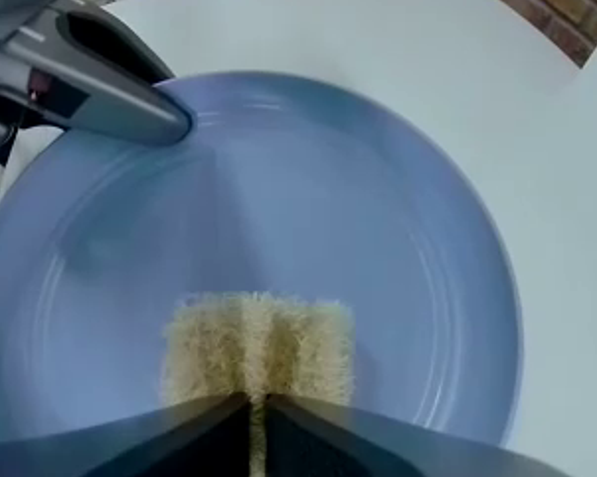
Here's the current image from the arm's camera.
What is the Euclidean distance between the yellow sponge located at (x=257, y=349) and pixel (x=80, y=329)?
approximately 10.0 centimetres
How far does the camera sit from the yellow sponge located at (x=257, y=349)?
approximately 11.8 centimetres
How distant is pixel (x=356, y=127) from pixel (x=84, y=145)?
approximately 16.0 centimetres
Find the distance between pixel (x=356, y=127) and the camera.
approximately 16.0 centimetres
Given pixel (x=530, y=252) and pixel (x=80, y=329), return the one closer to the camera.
pixel (x=80, y=329)
